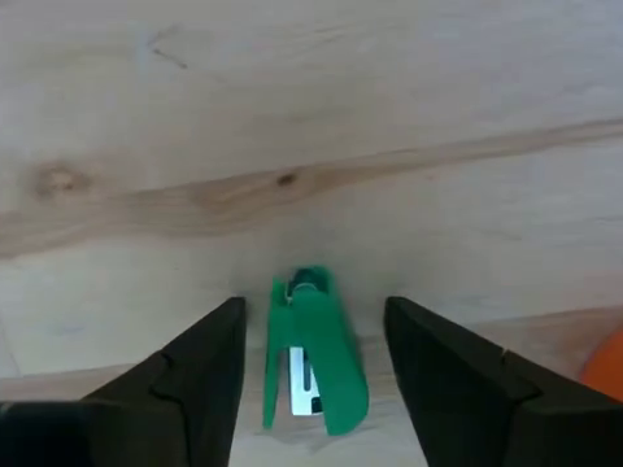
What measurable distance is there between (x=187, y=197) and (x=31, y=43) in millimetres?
51

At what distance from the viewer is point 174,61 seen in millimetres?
95

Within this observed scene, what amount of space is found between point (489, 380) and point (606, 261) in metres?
0.067

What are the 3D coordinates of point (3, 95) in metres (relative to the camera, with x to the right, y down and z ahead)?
(-0.075, -0.034, 0.096)

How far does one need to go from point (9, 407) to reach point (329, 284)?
0.267ft

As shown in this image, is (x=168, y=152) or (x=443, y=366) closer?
(x=443, y=366)

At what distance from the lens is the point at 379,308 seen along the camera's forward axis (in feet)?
0.376

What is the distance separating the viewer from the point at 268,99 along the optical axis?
0.322ft

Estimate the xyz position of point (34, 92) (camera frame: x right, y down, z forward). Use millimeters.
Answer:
(-67, -34, 96)

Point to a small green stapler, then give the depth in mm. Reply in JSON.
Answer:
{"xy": [318, 370], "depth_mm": 99}

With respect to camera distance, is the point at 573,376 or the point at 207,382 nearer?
the point at 207,382

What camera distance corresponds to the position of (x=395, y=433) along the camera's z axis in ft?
0.419

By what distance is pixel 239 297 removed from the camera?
0.110m

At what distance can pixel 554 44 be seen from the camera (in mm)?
96

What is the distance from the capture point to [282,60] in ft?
0.313

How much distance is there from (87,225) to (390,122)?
81 mm

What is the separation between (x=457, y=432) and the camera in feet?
0.245

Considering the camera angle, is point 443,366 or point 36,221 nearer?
point 443,366
